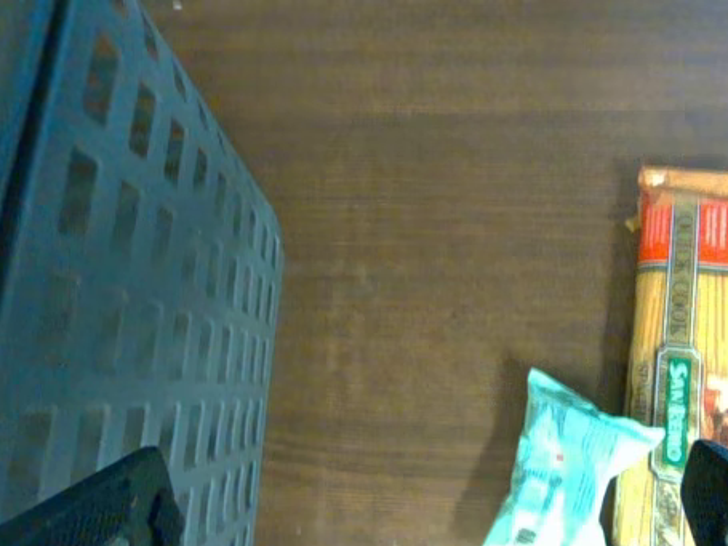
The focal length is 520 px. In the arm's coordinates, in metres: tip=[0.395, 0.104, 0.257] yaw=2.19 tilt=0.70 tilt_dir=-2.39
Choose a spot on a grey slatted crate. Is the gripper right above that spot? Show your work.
Grey slatted crate: pixel (117, 359)
Spot straight below the gripper: (468, 429)
Gap right in the picture ≈ -0.110 m
Gap up in the picture ≈ 0.026 m
Picture right, in the arm's axes = (cos(yaw), sin(yaw)) = (cos(2.19), sin(2.19)) = (-0.580, 0.814)
Picture up, in the arm's axes = (-sin(yaw), cos(yaw)) = (-0.814, -0.580)
Move = gap right × picture right + gap up × picture up = -0.110 × (-0.580, 0.814) + 0.026 × (-0.814, -0.580) = (0.043, -0.105) m
Target = tip + move = (0.395, 0.104) + (0.043, -0.105) = (0.438, -0.001) m
Distance to move = √(0.043² + (-0.105)²) = 0.113 m
Lined up (within 0.02 m)? 0.113 ≥ 0.02, so no
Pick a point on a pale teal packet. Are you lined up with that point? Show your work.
Pale teal packet: pixel (580, 445)
Spot straight below the gripper: (468, 429)
Gap right in the picture ≈ 0.066 m
Gap up in the picture ≈ -0.007 m
Picture right, in the arm's axes = (cos(yaw), sin(yaw)) = (cos(2.19), sin(2.19)) = (-0.580, 0.814)
Picture up, in the arm's axes = (-sin(yaw), cos(yaw)) = (-0.814, -0.580)
Move = gap right × picture right + gap up × picture up = 0.066 × (-0.580, 0.814) + (-0.007) × (-0.814, -0.580) = (-0.033, 0.058) m
Target = tip + move = (0.395, 0.104) + (-0.033, 0.058) = (0.362, 0.162) m
Distance to move = √((-0.033)² + 0.058²) = 0.067 m
Lined up (within 0.02 m)? 0.067 ≥ 0.02, so no
